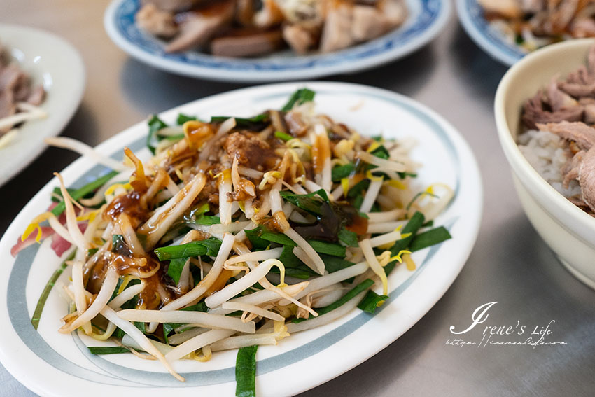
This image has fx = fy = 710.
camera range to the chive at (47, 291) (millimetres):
322
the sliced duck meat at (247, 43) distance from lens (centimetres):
52.8
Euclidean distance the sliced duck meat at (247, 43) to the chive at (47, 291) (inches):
10.6
